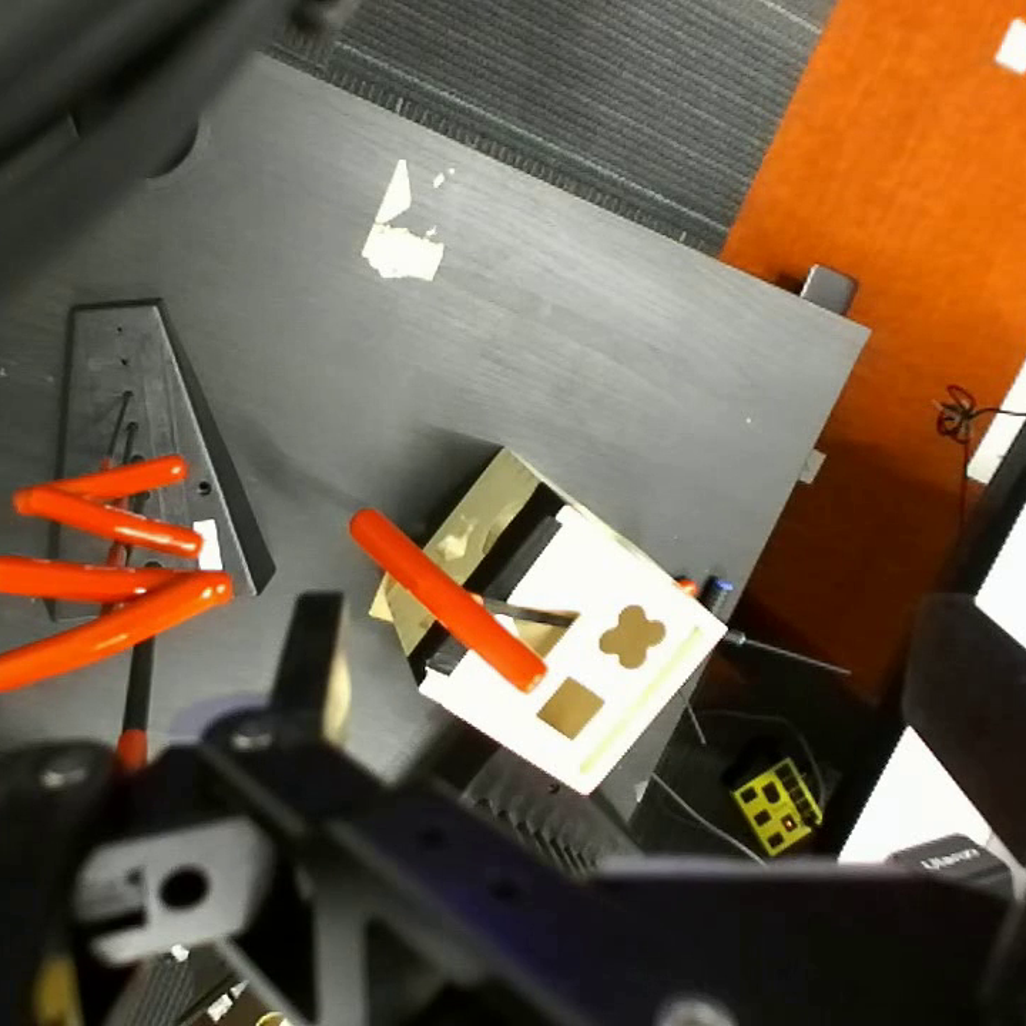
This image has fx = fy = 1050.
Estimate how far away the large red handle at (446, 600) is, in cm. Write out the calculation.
True size ≈ 12.6 cm
Opposite edges: (353, 516), (537, 683)
Apparent size = √((537 − 353)² + (683 − 516)²) = 248 px
Distance = focal length × true size ÷ apparent size = 1050 × 12.6 ÷ 248 = 53.3 cm
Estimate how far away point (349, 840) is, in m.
0.090
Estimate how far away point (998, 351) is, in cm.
172.0
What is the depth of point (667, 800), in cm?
187.1
